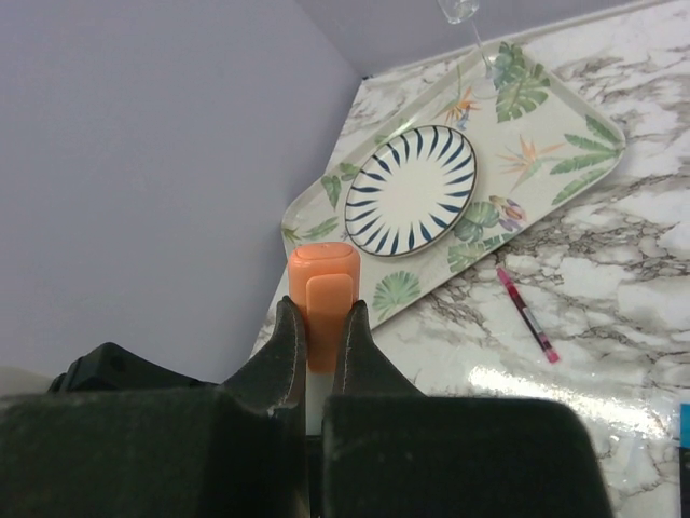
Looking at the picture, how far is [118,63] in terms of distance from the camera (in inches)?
20.71

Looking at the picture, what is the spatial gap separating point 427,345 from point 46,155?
49.0cm

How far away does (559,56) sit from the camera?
1.777ft

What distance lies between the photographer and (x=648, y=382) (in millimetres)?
347

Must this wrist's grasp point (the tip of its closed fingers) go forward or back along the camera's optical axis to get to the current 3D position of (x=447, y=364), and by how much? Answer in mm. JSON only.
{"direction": "forward", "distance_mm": 314}

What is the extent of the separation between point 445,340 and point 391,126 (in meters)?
0.361

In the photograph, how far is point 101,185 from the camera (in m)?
0.526

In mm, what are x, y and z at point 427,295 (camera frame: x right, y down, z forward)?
(97, 41, 515)

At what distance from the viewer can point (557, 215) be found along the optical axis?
0.454 metres

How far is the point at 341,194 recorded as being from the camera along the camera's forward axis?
0.685 m

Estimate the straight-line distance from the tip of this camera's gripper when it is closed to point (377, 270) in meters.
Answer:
0.425

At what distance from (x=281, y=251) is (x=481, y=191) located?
0.361 m

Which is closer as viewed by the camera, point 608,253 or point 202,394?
point 202,394

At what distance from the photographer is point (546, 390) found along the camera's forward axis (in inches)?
15.45

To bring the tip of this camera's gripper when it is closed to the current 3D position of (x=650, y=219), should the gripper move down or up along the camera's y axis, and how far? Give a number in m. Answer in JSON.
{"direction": "up", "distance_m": 0.059}

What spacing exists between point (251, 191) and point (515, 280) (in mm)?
428

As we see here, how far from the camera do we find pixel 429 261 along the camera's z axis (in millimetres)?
525

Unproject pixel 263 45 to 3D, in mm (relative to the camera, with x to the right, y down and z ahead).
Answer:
(-135, -344, 673)

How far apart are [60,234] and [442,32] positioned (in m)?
0.612

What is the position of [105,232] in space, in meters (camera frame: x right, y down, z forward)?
(-0.309, -0.037, 0.534)

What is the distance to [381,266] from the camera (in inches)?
22.43

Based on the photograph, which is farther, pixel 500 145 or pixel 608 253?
pixel 500 145

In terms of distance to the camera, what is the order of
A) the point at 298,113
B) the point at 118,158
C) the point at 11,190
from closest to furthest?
1. the point at 11,190
2. the point at 118,158
3. the point at 298,113

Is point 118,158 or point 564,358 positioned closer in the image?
point 564,358

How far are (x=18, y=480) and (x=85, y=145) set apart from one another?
0.585 m

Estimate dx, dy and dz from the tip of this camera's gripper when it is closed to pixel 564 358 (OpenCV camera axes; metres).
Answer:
(0.209, 0.072, 0.245)

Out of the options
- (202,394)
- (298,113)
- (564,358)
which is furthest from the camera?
(298,113)
